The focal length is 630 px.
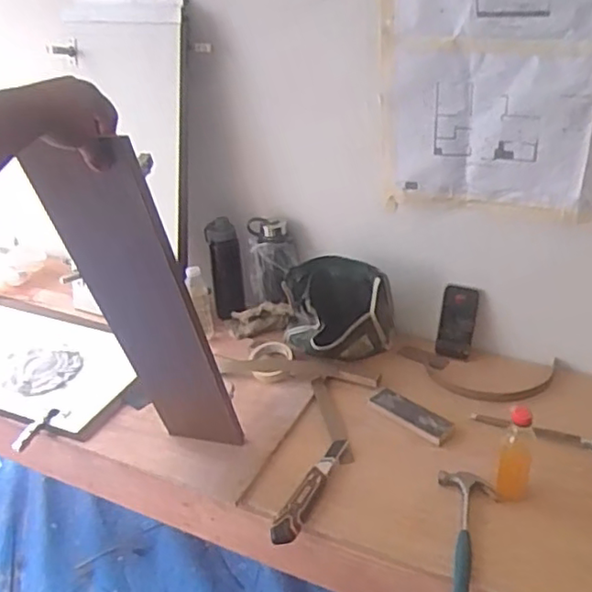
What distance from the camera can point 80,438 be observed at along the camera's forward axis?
1244 mm

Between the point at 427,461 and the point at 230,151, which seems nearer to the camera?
the point at 427,461

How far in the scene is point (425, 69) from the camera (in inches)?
47.41

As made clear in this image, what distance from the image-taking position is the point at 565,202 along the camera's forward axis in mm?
1180

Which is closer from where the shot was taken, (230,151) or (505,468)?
(505,468)

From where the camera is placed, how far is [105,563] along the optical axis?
174.7 centimetres

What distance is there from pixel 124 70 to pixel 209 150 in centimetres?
33.1

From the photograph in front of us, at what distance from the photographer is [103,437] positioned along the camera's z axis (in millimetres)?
1250

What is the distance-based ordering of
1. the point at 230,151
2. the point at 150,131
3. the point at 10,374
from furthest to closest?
the point at 230,151 > the point at 150,131 > the point at 10,374

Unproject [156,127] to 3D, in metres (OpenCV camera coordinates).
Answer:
(-0.343, -0.413, 1.543)

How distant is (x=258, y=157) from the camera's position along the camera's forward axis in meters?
1.746

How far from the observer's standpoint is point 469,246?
133.0cm

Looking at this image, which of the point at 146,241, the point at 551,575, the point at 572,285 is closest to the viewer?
the point at 146,241

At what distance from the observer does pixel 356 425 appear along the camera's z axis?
1.248 meters

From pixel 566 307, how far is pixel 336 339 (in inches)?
18.87

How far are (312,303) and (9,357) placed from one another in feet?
2.335

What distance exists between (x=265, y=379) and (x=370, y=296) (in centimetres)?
29.3

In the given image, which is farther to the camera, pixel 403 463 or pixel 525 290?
pixel 525 290

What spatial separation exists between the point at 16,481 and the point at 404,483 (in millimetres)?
1438

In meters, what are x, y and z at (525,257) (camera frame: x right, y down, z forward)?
(0.466, -0.079, 1.277)

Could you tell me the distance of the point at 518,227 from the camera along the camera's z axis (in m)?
1.250

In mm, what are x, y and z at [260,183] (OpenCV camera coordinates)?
(-101, -320, 1792)

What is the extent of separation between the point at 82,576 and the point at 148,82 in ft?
4.309
